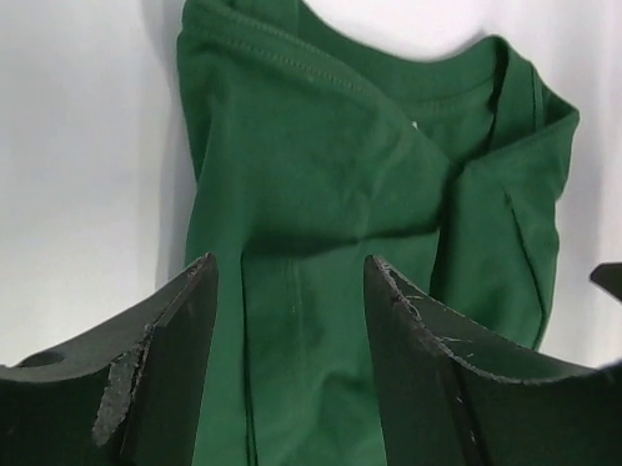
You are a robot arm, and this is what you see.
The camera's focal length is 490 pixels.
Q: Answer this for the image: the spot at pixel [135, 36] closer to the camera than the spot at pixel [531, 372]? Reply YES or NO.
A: NO
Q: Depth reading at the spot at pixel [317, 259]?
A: roughly 201 millimetres
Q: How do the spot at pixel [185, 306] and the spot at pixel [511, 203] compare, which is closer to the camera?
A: the spot at pixel [185, 306]
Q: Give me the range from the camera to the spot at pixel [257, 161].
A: roughly 181 millimetres
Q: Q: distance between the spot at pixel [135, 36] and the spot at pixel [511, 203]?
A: roughly 196 millimetres
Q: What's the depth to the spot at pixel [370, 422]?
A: roughly 222 millimetres
